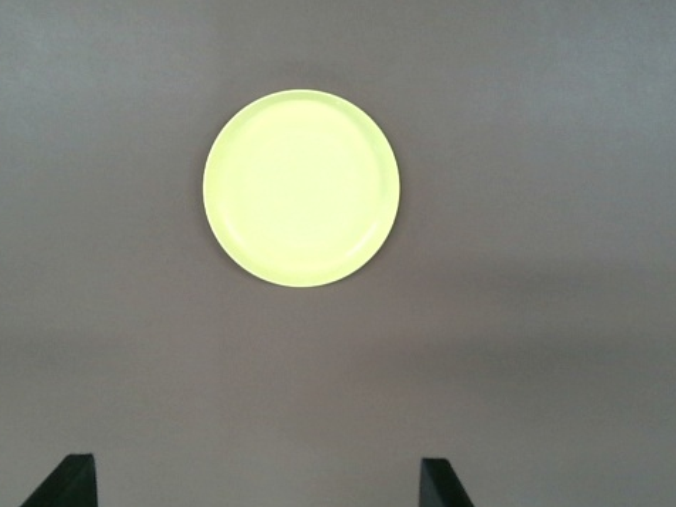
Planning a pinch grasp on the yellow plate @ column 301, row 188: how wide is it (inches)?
About 7.3 inches.
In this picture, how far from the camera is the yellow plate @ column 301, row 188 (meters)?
I'd say 0.530 meters.
